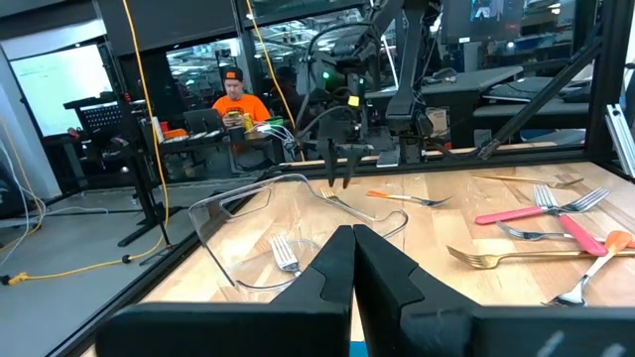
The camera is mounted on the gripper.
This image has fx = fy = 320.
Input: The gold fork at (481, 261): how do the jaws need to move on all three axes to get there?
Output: right: 0.184 m, then down: 0.167 m, then forward: 0.235 m
